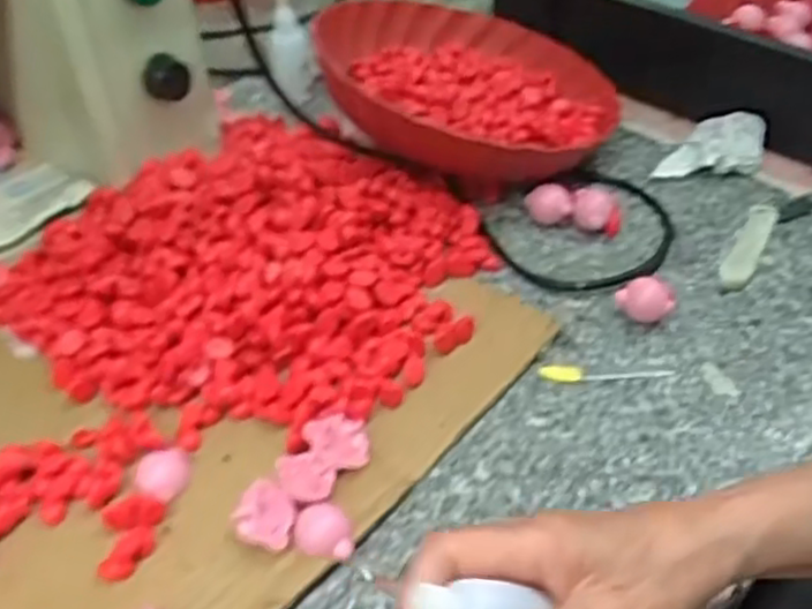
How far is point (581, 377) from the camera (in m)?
0.528
